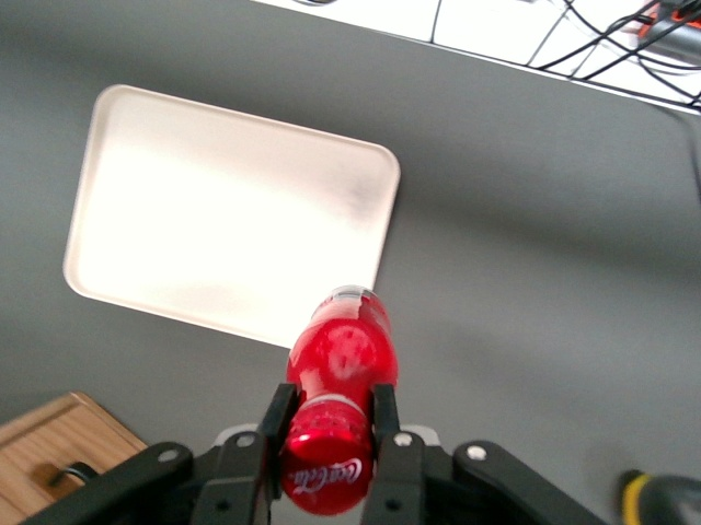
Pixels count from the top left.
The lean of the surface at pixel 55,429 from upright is 11°.
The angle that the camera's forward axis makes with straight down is 4°.
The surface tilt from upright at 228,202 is 90°.
